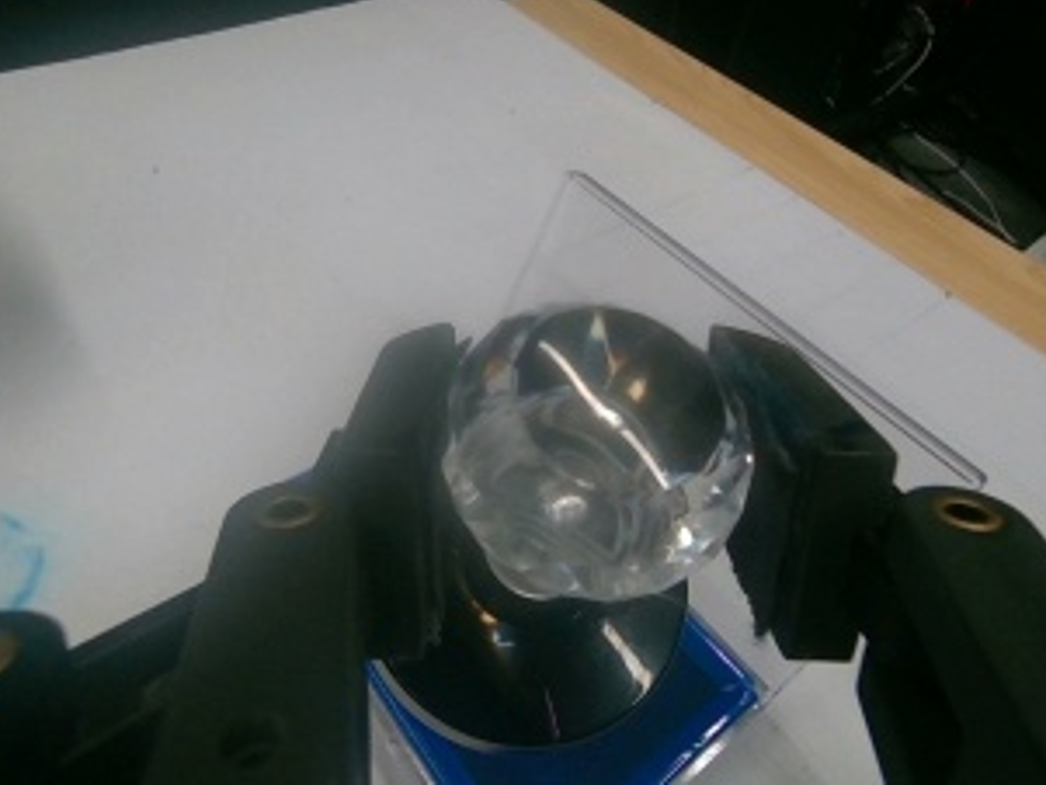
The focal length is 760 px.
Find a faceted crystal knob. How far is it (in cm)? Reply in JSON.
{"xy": [599, 442], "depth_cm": 8.7}
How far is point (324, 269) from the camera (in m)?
0.32
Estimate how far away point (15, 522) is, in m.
0.23
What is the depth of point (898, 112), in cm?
174.5
